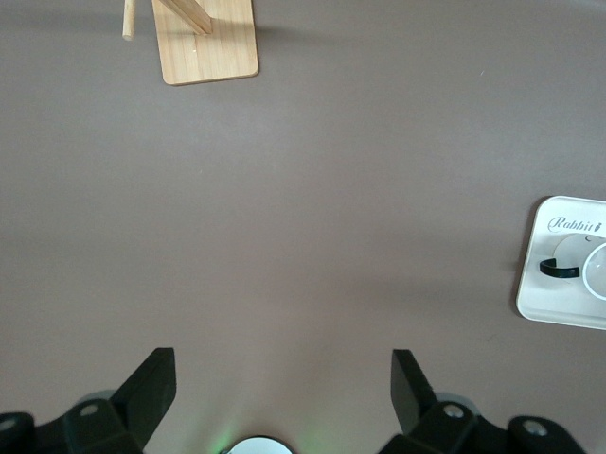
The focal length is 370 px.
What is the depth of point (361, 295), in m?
0.658
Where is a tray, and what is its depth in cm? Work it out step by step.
Position in the image: (560, 303)
Opposite edges: (559, 323), (575, 198)
Size in pixels = √((575 - 559)² + (323 - 198)²) = 126 px
Physical size ≈ 22.2 cm
Depth = focal length · physical size / size in pixels = 370 · 22.2 / 126 = 65.2 cm
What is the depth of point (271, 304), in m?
0.668
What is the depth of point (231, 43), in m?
0.596
